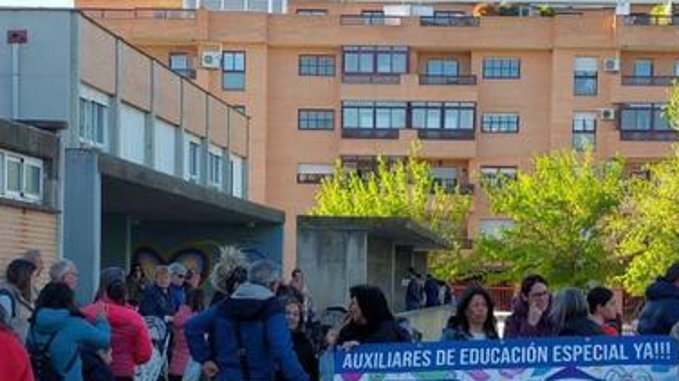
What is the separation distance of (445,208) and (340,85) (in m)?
12.4

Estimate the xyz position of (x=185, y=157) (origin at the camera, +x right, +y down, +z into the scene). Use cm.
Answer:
(-375, -79, 3639)

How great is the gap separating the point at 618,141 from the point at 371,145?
12396 millimetres

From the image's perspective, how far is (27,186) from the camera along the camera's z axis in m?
18.2

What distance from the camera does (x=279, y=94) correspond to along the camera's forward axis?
75.8 m

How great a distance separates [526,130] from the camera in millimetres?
75989

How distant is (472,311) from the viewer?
9596mm

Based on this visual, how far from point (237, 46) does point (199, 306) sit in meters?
59.6

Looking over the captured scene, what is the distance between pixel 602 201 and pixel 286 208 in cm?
2148

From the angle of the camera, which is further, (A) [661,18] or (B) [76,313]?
(A) [661,18]

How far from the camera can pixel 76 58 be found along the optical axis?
84.3ft

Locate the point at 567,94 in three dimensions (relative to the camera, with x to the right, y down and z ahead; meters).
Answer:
(11.38, -4.75, 75.60)

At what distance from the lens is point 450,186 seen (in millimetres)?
74940

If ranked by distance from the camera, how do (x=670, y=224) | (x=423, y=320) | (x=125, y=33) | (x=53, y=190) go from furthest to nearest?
(x=125, y=33) → (x=670, y=224) → (x=423, y=320) → (x=53, y=190)

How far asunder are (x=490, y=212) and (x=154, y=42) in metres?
18.6

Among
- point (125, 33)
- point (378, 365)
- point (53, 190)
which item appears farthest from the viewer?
point (125, 33)

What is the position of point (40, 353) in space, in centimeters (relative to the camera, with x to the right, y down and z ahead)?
(-202, 110, 1001)

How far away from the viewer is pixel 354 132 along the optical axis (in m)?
75.6

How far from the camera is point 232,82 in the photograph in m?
74.9

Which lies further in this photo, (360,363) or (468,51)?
(468,51)

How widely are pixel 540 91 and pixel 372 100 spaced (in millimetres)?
8475

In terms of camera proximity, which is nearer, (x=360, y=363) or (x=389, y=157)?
(x=360, y=363)

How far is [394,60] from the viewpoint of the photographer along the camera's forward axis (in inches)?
2975
